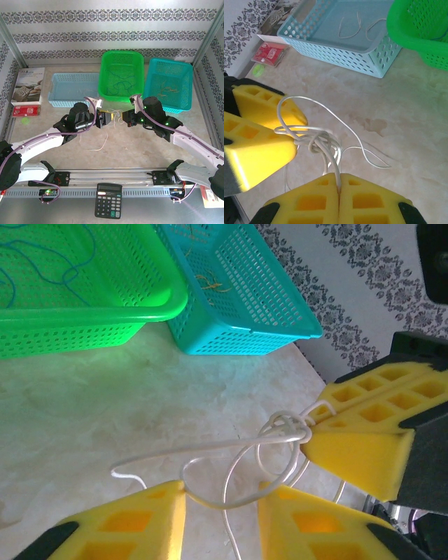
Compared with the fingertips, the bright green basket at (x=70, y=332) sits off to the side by 13.3 cm to the left.
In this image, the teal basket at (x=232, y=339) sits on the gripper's right.
